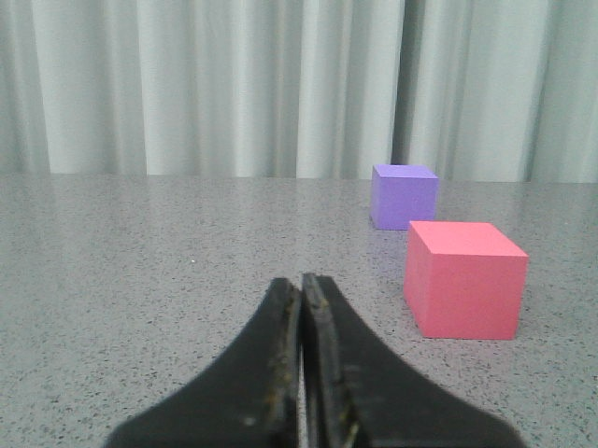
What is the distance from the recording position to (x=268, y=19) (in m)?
0.66

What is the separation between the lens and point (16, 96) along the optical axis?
2.238 feet

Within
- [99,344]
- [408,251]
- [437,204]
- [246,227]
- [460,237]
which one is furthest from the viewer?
[437,204]

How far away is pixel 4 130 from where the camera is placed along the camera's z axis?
2.263ft

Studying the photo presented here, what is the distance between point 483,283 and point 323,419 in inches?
9.54

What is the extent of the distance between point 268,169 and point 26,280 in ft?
1.36

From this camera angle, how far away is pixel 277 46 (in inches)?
26.67

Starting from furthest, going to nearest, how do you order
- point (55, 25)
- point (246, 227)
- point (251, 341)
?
1. point (55, 25)
2. point (246, 227)
3. point (251, 341)

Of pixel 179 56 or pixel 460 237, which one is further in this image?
pixel 179 56

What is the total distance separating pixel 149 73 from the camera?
648mm

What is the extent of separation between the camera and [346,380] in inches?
2.59

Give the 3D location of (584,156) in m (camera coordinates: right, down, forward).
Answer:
(0.445, -0.073, 0.723)

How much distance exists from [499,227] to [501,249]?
239mm

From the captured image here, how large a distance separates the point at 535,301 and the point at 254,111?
18.15 inches

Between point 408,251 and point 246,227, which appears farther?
point 246,227

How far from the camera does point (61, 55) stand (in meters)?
0.64

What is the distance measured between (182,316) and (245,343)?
0.828 ft

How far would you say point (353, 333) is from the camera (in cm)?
8.3

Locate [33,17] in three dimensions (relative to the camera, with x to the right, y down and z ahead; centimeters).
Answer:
(-35.4, -24.8, 61.4)

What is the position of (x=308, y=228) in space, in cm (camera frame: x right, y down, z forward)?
(1.0, 2.7, 49.0)

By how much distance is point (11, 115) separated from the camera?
0.69m

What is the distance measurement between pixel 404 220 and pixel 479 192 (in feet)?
0.69

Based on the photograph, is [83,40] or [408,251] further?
[83,40]
